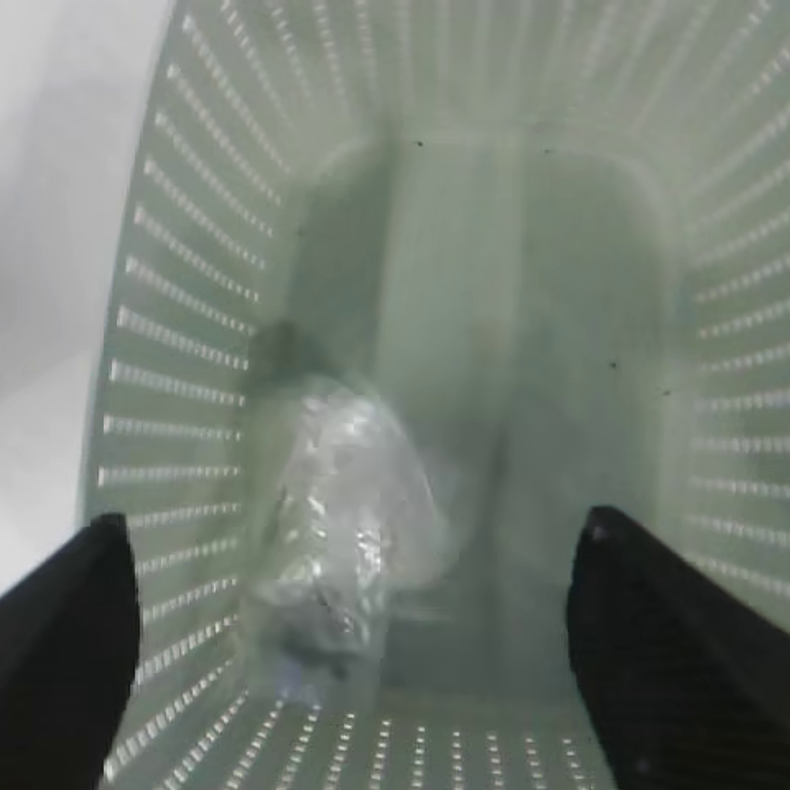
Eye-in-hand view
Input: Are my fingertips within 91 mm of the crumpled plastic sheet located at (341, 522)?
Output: No
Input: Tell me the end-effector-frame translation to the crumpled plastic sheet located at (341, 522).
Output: 1 mm left, then 68 mm down, then 98 mm forward
